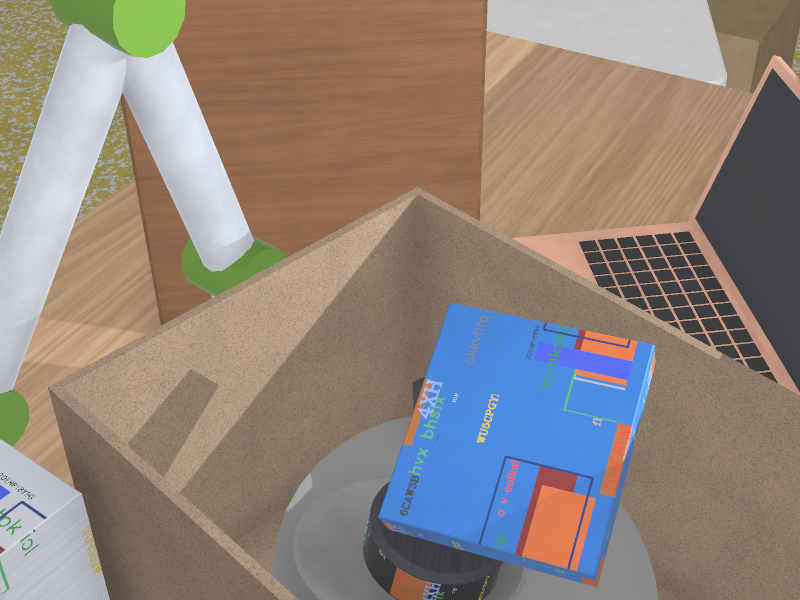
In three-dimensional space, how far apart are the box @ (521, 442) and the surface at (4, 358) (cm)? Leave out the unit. 38.9
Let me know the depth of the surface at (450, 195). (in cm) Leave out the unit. 98.5
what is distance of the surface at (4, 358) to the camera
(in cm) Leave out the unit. 82.8
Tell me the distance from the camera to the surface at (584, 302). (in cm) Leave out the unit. 75.3
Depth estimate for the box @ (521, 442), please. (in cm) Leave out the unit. 65.7
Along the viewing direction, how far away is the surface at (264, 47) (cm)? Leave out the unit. 89.0
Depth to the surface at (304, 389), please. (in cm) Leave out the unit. 84.1
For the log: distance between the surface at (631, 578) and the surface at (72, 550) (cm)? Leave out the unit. 34.6
